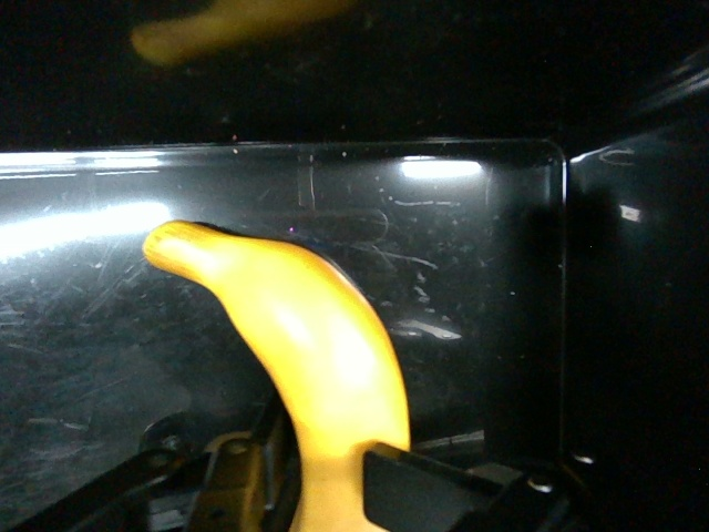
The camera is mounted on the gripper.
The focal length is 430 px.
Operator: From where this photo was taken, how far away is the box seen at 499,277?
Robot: 16.3 cm
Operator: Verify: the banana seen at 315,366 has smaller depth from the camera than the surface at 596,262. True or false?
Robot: true
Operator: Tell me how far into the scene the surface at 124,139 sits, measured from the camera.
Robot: 13.9 cm
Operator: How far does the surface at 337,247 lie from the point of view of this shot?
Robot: 15.6 cm
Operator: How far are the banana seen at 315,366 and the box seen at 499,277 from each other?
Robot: 8.3 cm
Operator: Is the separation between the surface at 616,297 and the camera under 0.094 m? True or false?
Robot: false
